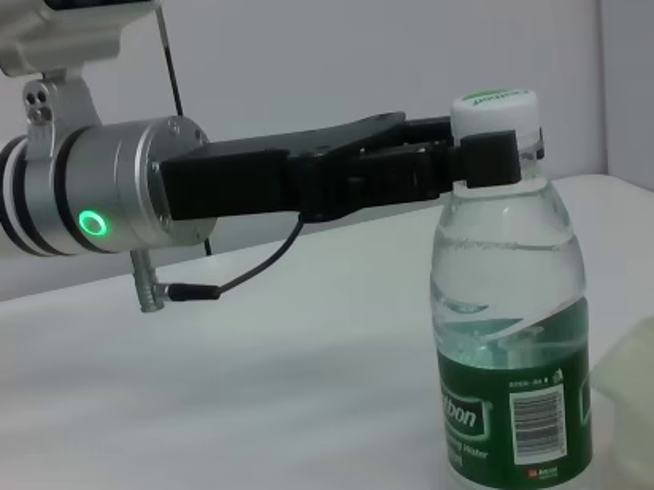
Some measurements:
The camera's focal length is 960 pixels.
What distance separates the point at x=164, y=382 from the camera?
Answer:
56.2 centimetres
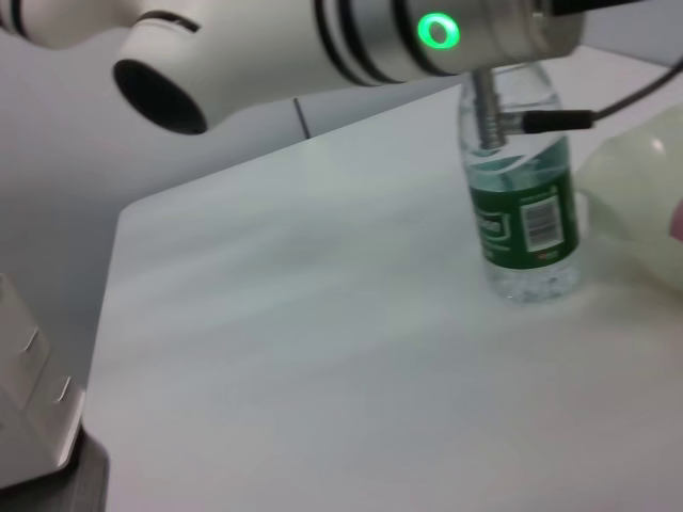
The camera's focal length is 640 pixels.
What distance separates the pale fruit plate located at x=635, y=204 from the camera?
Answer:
42.0 centimetres
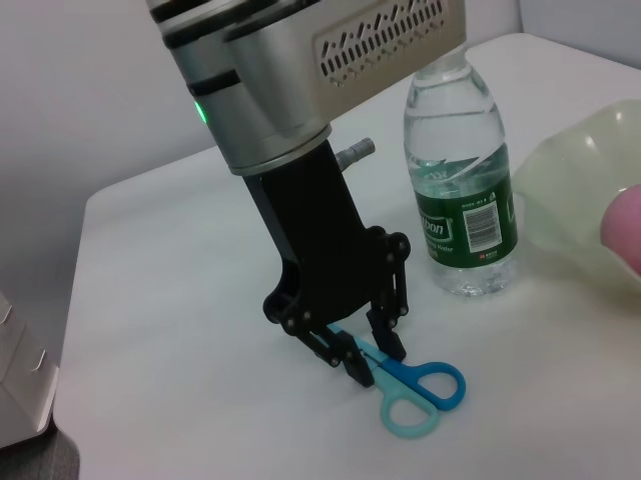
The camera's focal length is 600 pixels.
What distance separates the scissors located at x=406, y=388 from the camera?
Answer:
34.9 centimetres
